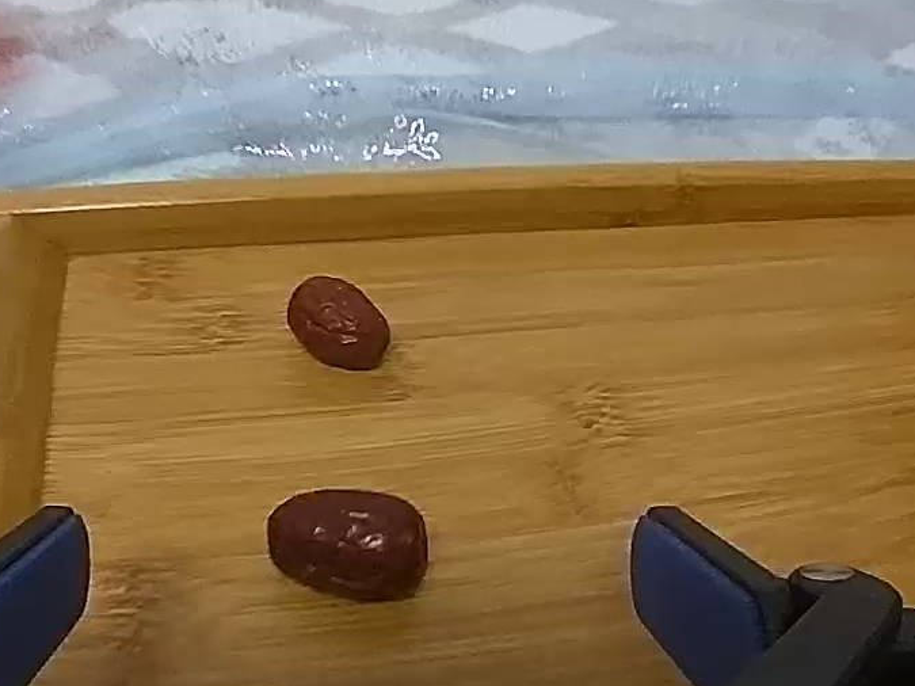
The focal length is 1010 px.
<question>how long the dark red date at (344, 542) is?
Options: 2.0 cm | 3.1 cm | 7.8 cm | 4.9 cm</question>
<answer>3.1 cm</answer>
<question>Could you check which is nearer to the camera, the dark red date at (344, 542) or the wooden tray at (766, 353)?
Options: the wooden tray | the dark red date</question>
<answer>the dark red date</answer>
